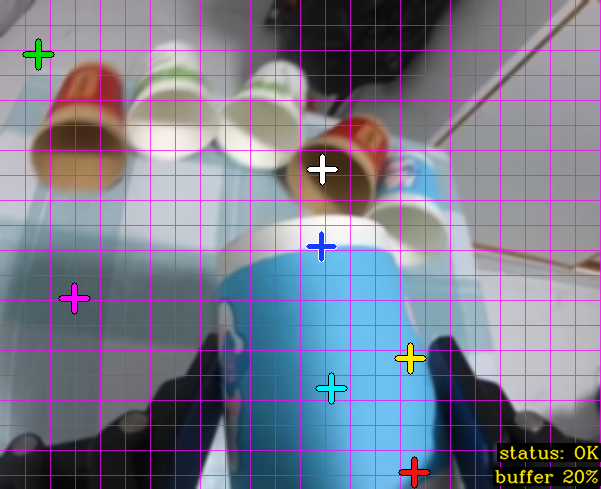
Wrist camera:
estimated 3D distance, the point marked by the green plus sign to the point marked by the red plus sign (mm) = 1116
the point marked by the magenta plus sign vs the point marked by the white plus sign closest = point marked by the magenta plus sign
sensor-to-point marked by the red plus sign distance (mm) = 73
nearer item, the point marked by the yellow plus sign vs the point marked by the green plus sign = point marked by the yellow plus sign
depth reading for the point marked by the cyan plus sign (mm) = 80
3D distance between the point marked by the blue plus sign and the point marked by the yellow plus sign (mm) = 35
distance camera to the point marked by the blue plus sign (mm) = 96
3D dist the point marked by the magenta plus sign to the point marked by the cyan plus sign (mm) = 209
